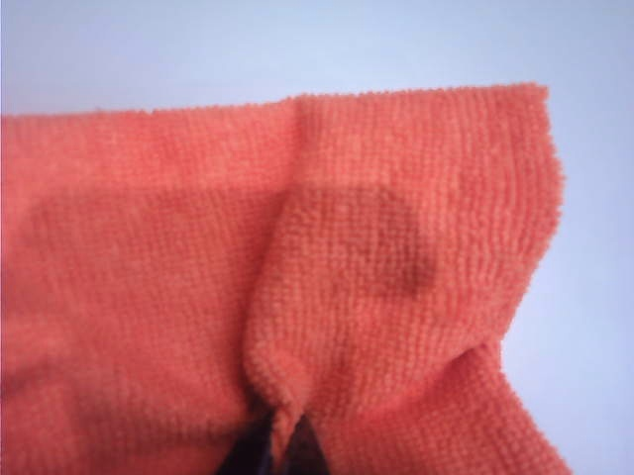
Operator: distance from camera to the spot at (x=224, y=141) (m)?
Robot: In this image, the depth of the spot at (x=224, y=141) is roughly 0.106 m.
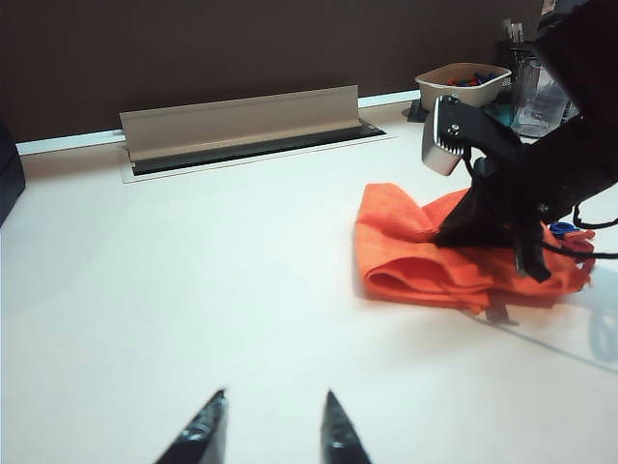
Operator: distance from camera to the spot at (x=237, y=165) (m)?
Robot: In this image, the depth of the spot at (x=237, y=165) is roughly 0.584 m.
